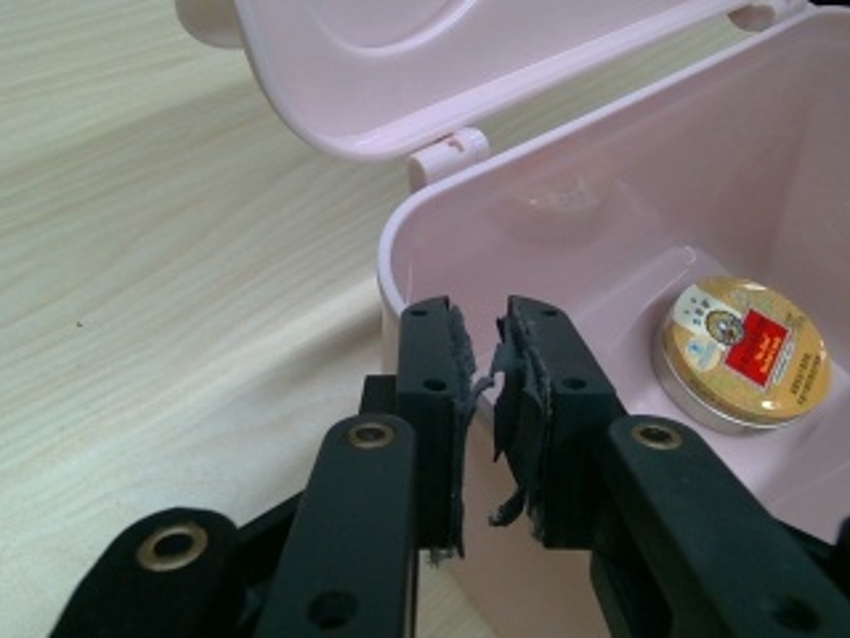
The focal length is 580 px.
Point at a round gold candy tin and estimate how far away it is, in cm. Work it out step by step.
Pixel: (742, 357)
Opposite edges: (665, 320), (821, 399)
Span in the image = sqrt((821 - 665)^2 + (399 - 320)^2) = 175 px
Physical span ≈ 6.8 cm
Distance = focal length * physical span / span in the image = 580 * 6.8 / 175 = 22.5 cm
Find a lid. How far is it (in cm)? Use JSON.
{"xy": [386, 73], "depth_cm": 13.9}
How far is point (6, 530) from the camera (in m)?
0.200
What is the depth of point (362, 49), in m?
0.133
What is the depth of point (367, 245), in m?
0.285
